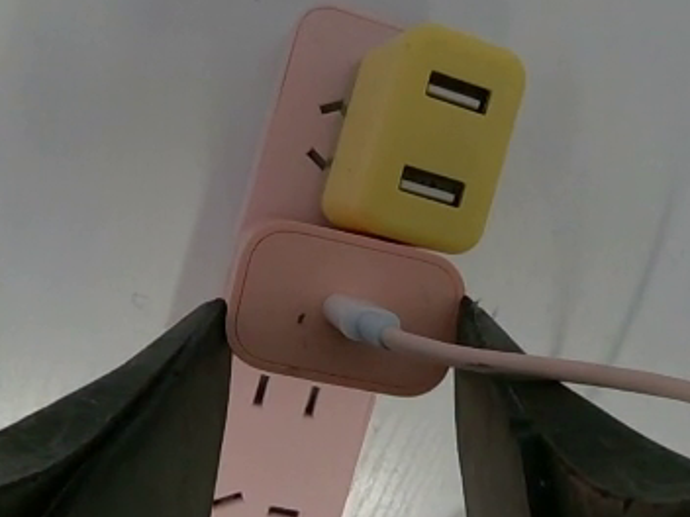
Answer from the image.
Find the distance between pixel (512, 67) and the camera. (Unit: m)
Pixel (512, 67) sits about 0.144 m away.
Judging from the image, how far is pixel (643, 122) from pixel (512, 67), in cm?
That's roughly 9.9 cm.
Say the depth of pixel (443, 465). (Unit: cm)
Somewhere near 22.5 cm.
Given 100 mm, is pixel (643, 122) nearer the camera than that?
No.
